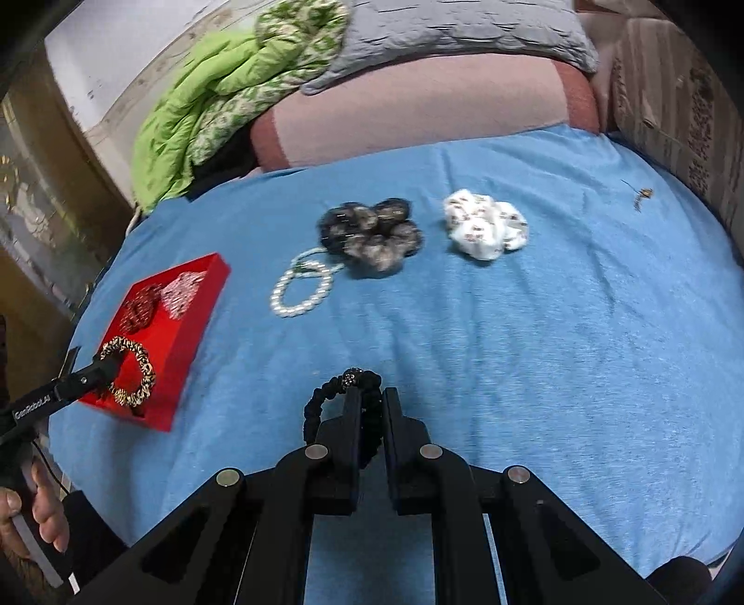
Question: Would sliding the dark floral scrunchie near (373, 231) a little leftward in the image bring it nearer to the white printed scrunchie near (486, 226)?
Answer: No.

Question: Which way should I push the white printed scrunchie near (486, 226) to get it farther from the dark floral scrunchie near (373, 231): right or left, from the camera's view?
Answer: Right.

